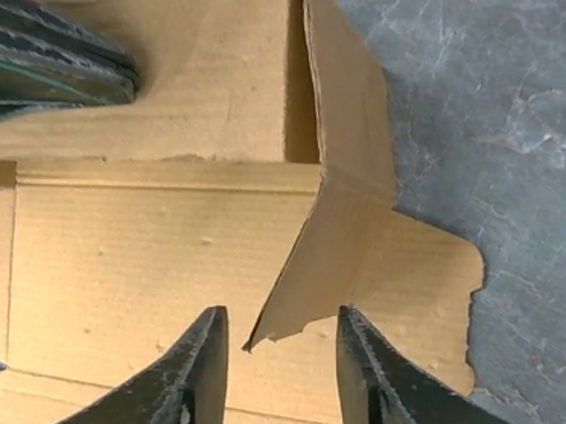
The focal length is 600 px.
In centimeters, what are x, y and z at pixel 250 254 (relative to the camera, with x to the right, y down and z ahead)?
(-1.3, 1.8, 24.3)

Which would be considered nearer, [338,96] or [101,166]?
[338,96]

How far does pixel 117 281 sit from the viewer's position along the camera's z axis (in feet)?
0.87

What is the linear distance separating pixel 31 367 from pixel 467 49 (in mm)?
239

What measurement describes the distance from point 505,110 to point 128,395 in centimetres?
17.2

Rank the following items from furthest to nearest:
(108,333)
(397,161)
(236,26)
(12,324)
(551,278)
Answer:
(12,324)
(108,333)
(397,161)
(551,278)
(236,26)

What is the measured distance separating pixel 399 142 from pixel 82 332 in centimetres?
16.5

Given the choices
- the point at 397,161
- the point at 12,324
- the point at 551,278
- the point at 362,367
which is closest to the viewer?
the point at 362,367

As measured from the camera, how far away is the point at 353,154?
169mm

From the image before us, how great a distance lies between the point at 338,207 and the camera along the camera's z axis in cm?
16.3

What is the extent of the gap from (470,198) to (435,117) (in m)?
0.03

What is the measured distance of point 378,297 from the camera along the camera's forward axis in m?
0.22

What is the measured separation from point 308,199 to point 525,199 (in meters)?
0.08

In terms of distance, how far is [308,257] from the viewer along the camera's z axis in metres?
0.16

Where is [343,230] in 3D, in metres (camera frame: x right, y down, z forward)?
(0.018, 0.006, 0.177)

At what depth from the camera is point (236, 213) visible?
0.25 metres

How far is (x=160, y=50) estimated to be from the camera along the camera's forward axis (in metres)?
0.16

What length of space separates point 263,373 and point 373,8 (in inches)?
5.87

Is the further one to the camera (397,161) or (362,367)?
(397,161)

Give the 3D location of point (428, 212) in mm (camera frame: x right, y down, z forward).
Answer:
(54, 0, 220)

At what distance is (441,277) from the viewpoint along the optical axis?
8.40 inches

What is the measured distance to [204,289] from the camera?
0.818 ft

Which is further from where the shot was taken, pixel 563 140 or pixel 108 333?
pixel 108 333
